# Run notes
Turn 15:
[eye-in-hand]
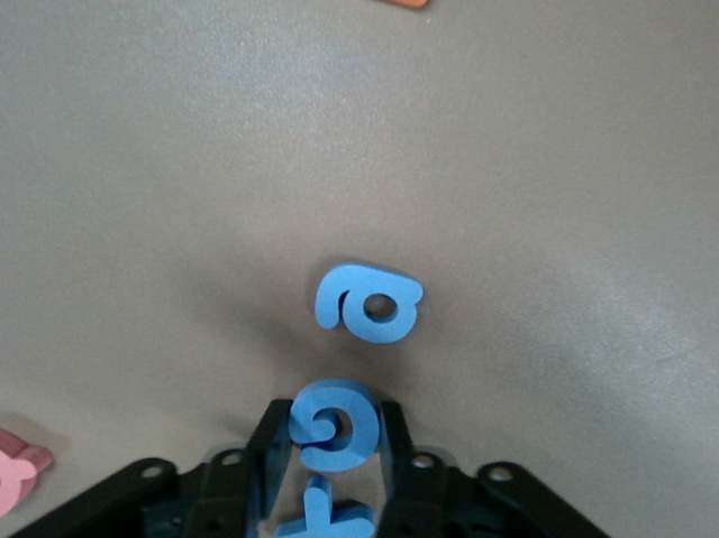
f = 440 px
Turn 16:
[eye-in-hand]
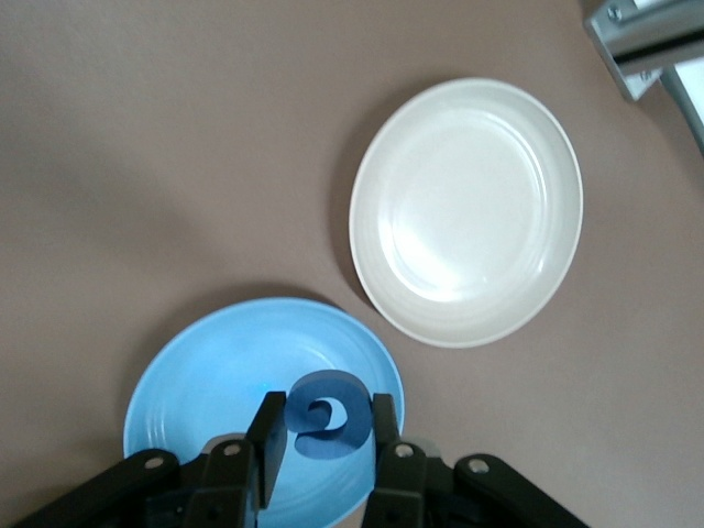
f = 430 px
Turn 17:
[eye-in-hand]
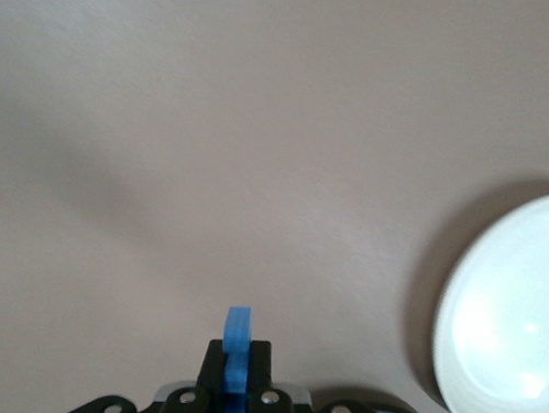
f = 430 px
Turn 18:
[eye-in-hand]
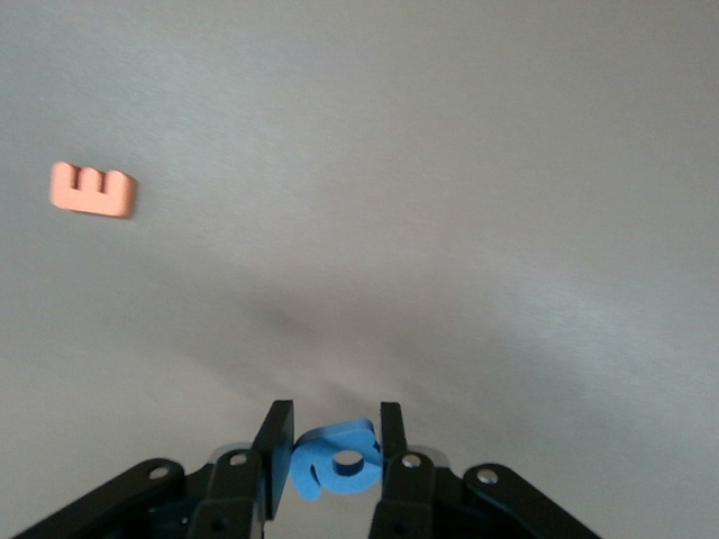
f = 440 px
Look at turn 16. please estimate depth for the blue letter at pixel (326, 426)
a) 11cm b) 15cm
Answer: b) 15cm
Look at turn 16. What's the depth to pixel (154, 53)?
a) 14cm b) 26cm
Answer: b) 26cm
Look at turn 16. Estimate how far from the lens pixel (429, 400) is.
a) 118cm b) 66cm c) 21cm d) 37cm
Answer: d) 37cm
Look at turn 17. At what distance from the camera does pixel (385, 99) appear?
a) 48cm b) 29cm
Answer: b) 29cm
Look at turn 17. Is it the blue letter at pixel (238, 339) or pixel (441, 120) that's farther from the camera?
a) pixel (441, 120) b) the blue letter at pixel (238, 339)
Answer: a) pixel (441, 120)
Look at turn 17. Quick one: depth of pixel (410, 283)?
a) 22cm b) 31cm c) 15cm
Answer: b) 31cm
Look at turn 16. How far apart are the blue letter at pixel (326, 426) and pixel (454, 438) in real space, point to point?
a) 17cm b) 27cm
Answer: b) 27cm
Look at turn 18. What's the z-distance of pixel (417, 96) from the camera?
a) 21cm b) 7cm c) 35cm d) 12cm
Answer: a) 21cm
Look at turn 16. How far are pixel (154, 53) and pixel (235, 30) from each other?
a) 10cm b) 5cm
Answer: b) 5cm
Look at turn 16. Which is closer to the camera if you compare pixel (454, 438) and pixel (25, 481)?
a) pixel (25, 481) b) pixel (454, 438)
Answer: a) pixel (25, 481)
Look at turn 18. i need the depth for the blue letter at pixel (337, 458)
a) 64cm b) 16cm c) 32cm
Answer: b) 16cm
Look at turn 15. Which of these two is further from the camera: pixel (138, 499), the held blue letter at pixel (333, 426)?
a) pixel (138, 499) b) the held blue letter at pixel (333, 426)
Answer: b) the held blue letter at pixel (333, 426)
